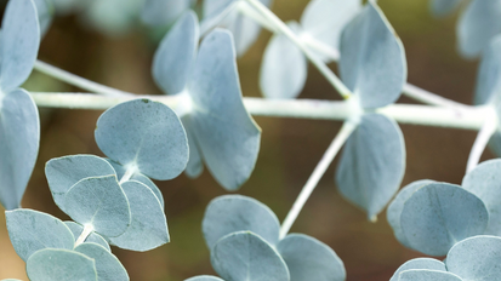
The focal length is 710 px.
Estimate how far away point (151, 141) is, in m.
0.289
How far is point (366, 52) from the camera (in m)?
0.336
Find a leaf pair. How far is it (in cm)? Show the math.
Location: (209, 101)
Opposite edges: (180, 18), (238, 187)
Span in the image = √((238 − 180)² + (187 − 18)²) = 179 px
Physical span ≈ 8.2 cm
Depth = focal length × physical span ÷ span in the image = 710 × 8.2 ÷ 179 = 32.5 cm
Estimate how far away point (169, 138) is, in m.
0.285
